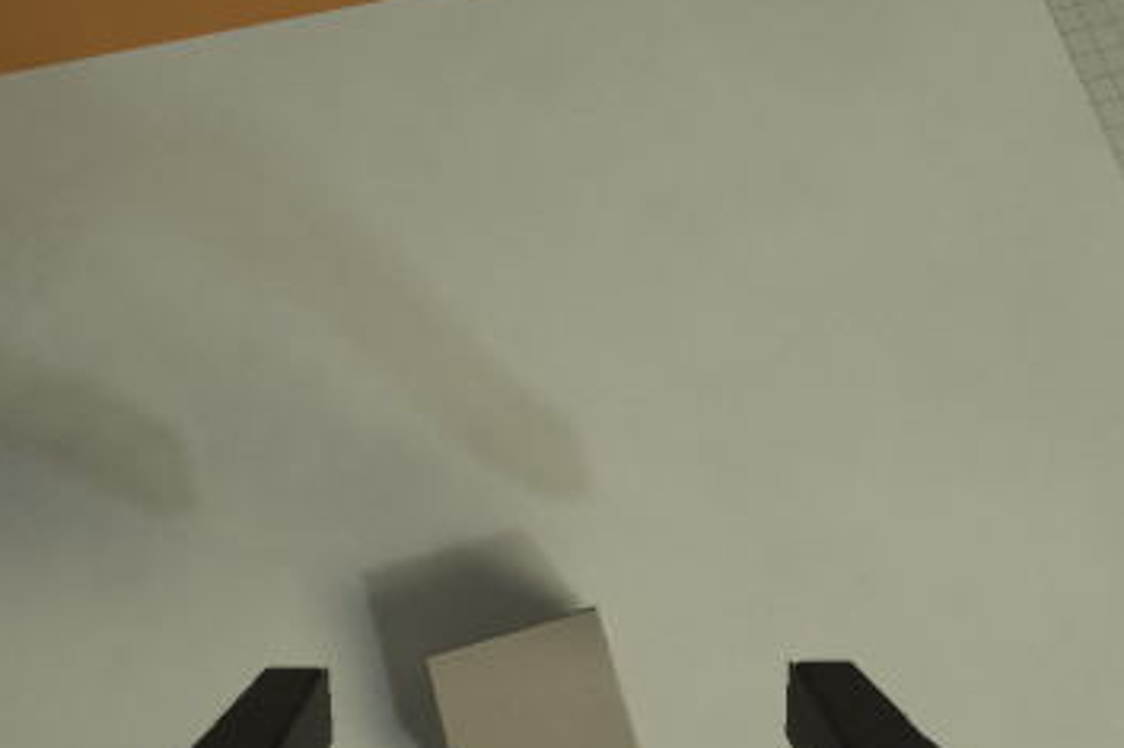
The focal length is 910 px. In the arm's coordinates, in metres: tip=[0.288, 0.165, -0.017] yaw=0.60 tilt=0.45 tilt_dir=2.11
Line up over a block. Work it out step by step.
Block: pixel (533, 714)
Going straight down, the gripper lands at: (553, 698)
Error right in the image: about -0.004 m
Error up in the image: about -0.004 m
Image right, in the arm's axes = (cos(yaw), sin(yaw)) = (cos(0.60), sin(0.60)) = (0.825, 0.565)
Image up, in the arm's axes = (-sin(yaw), cos(yaw)) = (-0.565, 0.825)
Move = error right * image right + error up * image up = -0.004 * (0.825, 0.565) + (-0.004) * (-0.565, 0.825) = (-0.001, -0.006) m
New position = tip + move = (0.288, 0.165) + (-0.001, -0.006) = (0.287, 0.159) m
Length of the move = sqrt((-0.001)^2 + (-0.006)^2) = 0.006 m
Lined up before the move (within 0.02 m)? 0.006 < 0.02, so yes
